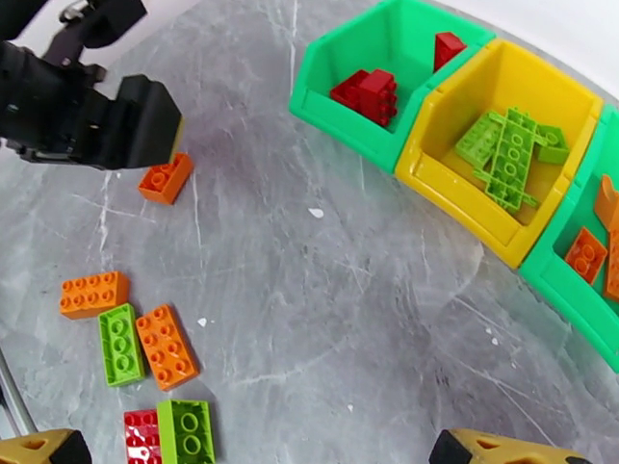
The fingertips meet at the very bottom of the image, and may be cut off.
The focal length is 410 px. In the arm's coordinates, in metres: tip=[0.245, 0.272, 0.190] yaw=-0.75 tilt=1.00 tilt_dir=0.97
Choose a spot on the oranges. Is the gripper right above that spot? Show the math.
Oranges: at (585, 252)
Spot straight below the gripper: (322, 458)
Error right in the image ≈ 0.225 m
Error up in the image ≈ 0.113 m
Image right, in the arm's axes = (cos(yaw), sin(yaw)) = (cos(-0.75), sin(-0.75)) = (0.732, -0.682)
Image up, in the arm's axes = (-sin(yaw), cos(yaw)) = (0.682, 0.732)
Move = error right × image right + error up × image up = 0.225 × (0.732, -0.682) + 0.113 × (0.682, 0.732) = (0.242, -0.071) m
New position = tip + move = (0.245, 0.272) + (0.242, -0.071) = (0.487, 0.201) m
Length of the move = √(0.242² + (-0.071)²) = 0.252 m
Lined up (within 0.02 m)? 0.252 ≥ 0.02, so no
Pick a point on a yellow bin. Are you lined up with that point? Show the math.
Yellow bin: at (439, 171)
Spot straight below the gripper: (322, 458)
Error right in the image ≈ 0.106 m
Error up in the image ≈ 0.183 m
Image right, in the arm's axes = (cos(yaw), sin(yaw)) = (cos(-0.75), sin(-0.75)) = (0.732, -0.682)
Image up, in the arm's axes = (-sin(yaw), cos(yaw)) = (0.682, 0.732)
Move = error right × image right + error up × image up = 0.106 × (0.732, -0.682) + 0.183 × (0.682, 0.732) = (0.202, 0.062) m
New position = tip + move = (0.245, 0.272) + (0.202, 0.062) = (0.447, 0.334) m
Length of the move = √(0.202² + 0.062²) = 0.211 m
Lined up (within 0.02 m)? 0.211 ≥ 0.02, so no
